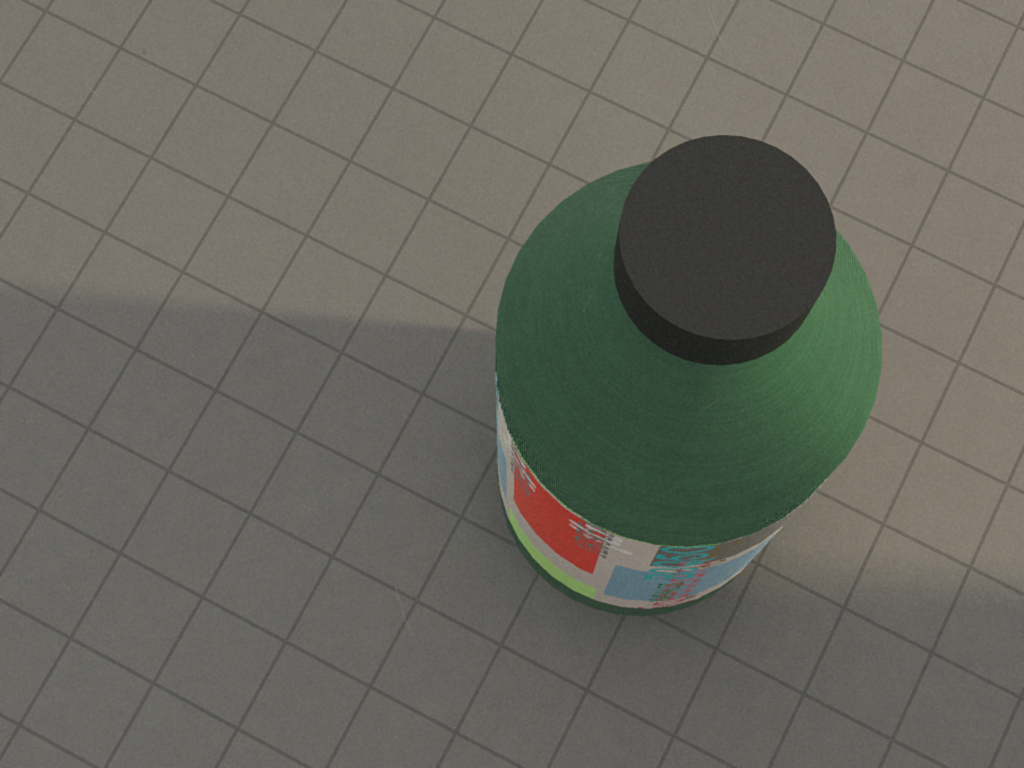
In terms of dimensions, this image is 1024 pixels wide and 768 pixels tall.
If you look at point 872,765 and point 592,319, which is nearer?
point 592,319

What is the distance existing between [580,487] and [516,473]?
0.136ft

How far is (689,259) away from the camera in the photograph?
0.227 meters

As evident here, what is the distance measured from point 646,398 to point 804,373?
0.081 feet

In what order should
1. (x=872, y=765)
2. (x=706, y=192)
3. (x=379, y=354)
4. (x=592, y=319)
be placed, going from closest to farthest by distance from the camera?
(x=706, y=192) → (x=592, y=319) → (x=872, y=765) → (x=379, y=354)

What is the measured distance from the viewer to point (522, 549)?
0.377 meters

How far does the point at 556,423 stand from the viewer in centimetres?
26.5

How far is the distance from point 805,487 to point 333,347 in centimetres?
15.8

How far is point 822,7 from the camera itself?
419 millimetres

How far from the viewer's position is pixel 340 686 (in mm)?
375

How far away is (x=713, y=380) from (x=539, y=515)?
0.079m

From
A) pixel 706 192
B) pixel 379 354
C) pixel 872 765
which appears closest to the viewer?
pixel 706 192

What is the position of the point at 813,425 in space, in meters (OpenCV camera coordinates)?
(0.048, 0.007, 0.260)

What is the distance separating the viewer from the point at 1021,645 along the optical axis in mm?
378

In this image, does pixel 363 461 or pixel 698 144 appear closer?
pixel 698 144

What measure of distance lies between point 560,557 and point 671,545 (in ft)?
0.186

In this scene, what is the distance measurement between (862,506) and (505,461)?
0.350ft

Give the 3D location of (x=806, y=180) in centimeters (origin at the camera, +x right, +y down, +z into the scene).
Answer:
(4.1, -2.8, 23.0)

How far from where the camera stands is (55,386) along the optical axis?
1.290ft

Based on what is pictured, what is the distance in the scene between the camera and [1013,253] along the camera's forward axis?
402 millimetres

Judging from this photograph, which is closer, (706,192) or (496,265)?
(706,192)

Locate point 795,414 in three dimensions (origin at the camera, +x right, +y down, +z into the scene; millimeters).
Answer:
(44, 5, 255)

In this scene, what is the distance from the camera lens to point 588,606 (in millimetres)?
380
